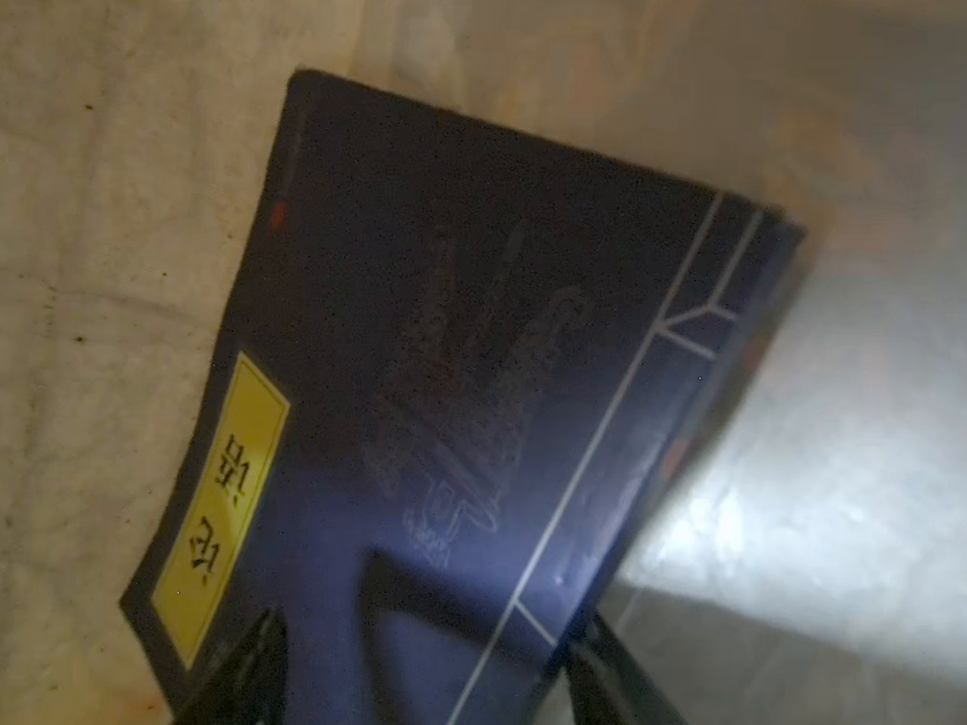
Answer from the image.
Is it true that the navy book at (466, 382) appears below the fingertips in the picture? no
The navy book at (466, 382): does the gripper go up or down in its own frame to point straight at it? up
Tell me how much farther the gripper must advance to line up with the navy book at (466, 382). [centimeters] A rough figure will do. 3
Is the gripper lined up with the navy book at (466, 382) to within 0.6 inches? no
